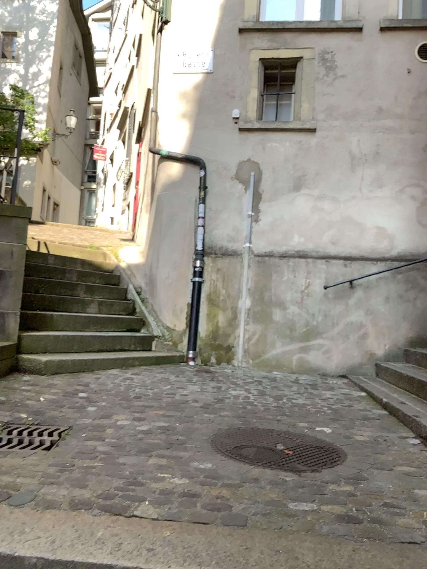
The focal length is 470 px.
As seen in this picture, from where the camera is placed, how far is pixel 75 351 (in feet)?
14.4

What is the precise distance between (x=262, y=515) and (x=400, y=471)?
0.89 m

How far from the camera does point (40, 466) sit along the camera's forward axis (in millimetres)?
2029

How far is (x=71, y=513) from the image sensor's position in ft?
5.35

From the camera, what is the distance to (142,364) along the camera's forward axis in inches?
190

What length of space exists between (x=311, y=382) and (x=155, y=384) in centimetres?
146

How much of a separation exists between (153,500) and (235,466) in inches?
20.2

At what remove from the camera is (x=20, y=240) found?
13.7 ft

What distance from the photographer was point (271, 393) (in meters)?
3.85

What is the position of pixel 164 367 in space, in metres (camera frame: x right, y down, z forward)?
(-0.51, 0.86, 4.87)

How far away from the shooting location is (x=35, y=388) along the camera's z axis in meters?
3.50

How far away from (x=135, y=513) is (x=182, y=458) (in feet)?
1.94

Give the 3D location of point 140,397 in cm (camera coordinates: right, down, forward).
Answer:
(-54, 84, 346)

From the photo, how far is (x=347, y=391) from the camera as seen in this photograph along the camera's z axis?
4.06 metres

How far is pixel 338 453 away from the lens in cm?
243

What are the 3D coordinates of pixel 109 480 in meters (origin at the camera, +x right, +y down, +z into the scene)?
(-0.43, 0.80, 1.92)

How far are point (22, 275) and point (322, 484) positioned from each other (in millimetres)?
3320
